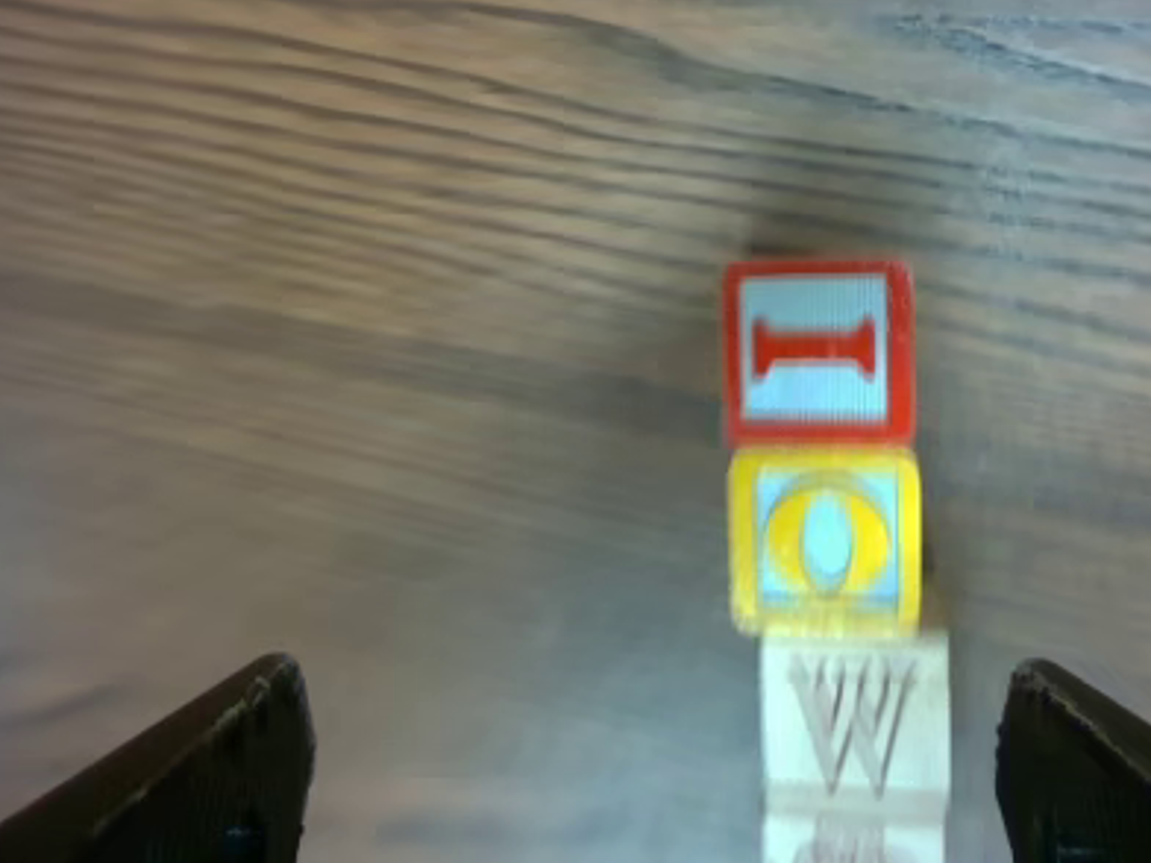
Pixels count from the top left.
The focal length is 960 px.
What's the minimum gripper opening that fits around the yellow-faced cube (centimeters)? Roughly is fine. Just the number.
3
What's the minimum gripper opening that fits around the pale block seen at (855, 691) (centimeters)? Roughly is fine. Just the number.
3
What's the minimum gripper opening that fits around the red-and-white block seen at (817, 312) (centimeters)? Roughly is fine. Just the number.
3
